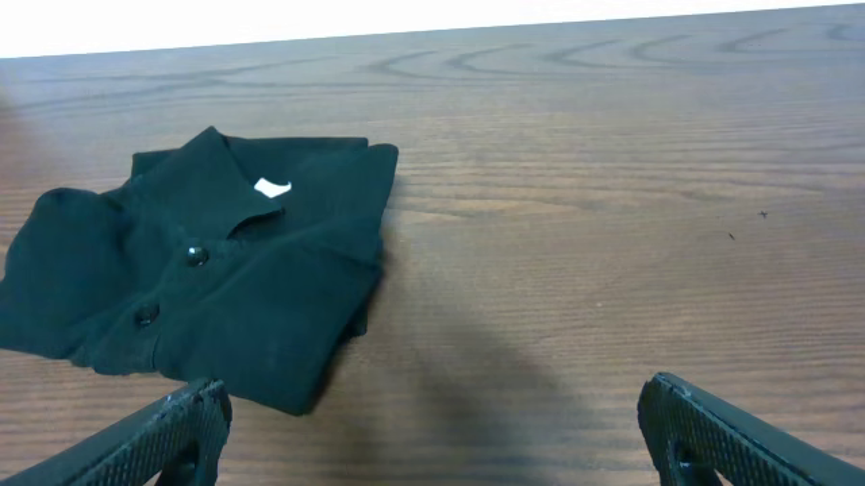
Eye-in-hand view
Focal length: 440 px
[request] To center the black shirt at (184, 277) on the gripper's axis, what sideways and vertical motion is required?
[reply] left 0.128 meters and down 0.042 meters
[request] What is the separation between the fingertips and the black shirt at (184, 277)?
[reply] approximately 0.183 meters
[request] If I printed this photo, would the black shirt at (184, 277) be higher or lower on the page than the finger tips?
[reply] higher
